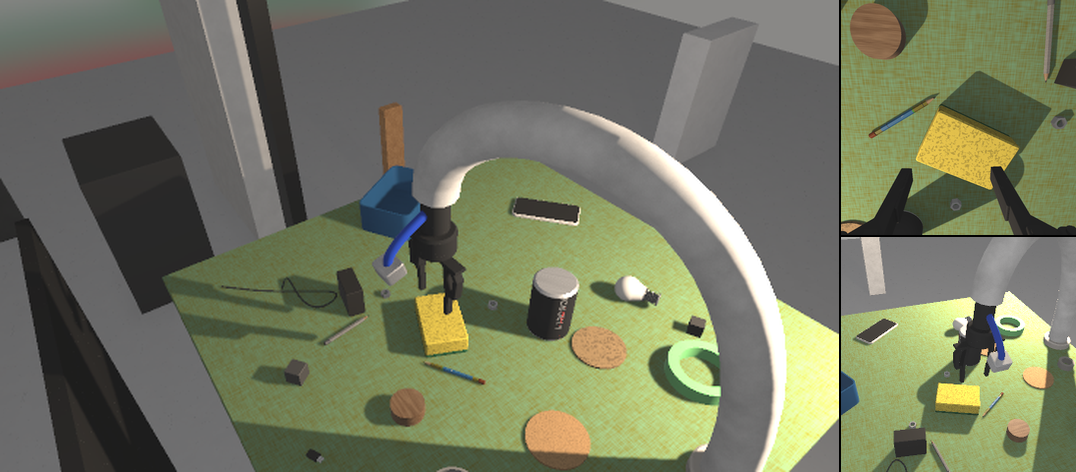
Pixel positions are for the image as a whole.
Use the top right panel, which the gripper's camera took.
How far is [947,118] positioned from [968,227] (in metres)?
0.222

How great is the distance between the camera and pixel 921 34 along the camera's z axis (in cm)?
19.0

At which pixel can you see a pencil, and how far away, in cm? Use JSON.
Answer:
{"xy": [900, 118], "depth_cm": 21.1}

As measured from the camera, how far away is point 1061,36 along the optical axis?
204mm

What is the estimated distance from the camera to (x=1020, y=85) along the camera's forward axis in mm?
218

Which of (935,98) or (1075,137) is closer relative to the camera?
(935,98)

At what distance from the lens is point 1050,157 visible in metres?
0.257

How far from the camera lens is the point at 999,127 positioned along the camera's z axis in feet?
0.769

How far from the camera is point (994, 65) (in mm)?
208

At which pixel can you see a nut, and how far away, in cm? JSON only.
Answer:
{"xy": [955, 206], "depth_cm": 26.9}

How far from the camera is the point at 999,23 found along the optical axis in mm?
193

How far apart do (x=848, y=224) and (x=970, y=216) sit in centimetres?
20.5

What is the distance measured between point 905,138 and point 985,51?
0.516ft

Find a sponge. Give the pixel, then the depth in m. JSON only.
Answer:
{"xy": [965, 146], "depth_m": 0.199}

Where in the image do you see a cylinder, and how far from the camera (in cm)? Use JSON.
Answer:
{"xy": [877, 32], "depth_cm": 16.6}

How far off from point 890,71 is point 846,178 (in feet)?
0.589

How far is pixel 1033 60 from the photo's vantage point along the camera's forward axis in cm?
20.9

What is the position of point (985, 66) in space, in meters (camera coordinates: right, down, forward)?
(0.034, -0.064, 0.207)

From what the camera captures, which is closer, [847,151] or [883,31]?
[883,31]

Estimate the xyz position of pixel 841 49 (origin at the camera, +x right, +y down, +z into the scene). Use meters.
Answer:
(-0.139, -0.081, 0.187)

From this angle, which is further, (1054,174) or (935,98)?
(1054,174)
